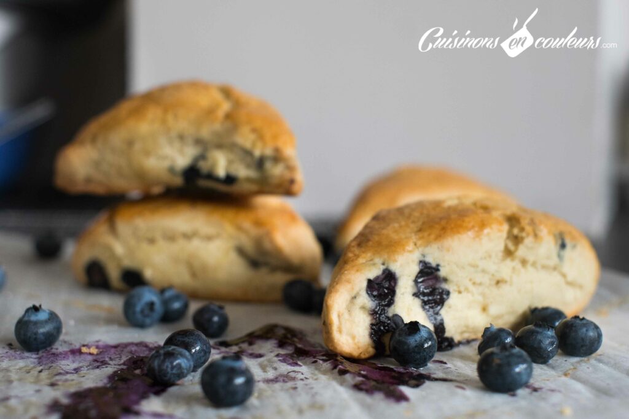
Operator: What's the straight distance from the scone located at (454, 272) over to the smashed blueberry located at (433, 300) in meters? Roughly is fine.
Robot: 0.01 metres
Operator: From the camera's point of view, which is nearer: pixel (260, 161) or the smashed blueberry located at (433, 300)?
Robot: the smashed blueberry located at (433, 300)
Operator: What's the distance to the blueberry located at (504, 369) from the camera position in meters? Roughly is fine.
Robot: 0.25 metres
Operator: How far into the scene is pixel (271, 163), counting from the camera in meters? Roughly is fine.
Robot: 0.34 metres
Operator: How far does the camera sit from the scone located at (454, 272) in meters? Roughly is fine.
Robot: 0.30 metres
